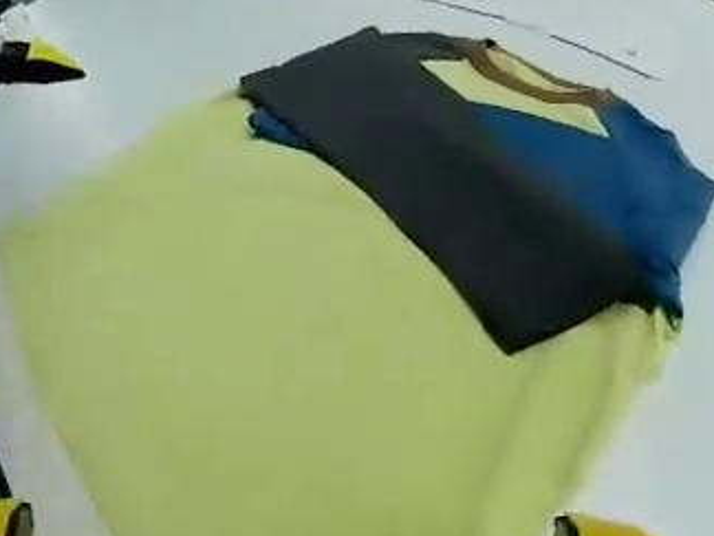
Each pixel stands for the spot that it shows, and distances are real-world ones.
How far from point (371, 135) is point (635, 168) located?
0.18 metres

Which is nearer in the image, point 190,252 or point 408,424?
point 408,424

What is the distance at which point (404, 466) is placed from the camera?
0.546ft

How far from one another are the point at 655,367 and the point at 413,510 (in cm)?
13.0

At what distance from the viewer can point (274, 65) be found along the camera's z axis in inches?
15.62

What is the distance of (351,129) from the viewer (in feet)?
1.00

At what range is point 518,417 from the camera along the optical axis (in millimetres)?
175

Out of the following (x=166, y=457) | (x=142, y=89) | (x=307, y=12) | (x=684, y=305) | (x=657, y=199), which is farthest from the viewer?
(x=307, y=12)

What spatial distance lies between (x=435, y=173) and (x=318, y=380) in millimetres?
143

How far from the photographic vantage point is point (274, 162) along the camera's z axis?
294mm

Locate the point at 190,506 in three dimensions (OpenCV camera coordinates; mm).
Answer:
(-63, 94, 158)

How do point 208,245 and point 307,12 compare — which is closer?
point 208,245

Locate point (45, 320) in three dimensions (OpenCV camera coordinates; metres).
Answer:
(-0.179, 0.029, 0.224)

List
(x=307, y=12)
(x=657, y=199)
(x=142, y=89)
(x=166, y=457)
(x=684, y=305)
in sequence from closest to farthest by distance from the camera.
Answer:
(x=166, y=457) → (x=684, y=305) → (x=657, y=199) → (x=142, y=89) → (x=307, y=12)

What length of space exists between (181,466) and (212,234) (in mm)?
134

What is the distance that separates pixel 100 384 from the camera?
0.20 metres

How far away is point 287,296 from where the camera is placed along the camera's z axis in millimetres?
223

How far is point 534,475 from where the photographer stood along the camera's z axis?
159 mm

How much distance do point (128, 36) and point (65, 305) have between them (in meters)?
0.50

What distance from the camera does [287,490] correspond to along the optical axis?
162 mm

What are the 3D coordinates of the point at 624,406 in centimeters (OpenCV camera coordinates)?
(11.9, 5.7, 17.3)

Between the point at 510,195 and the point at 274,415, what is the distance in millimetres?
172

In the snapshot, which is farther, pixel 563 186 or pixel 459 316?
pixel 563 186
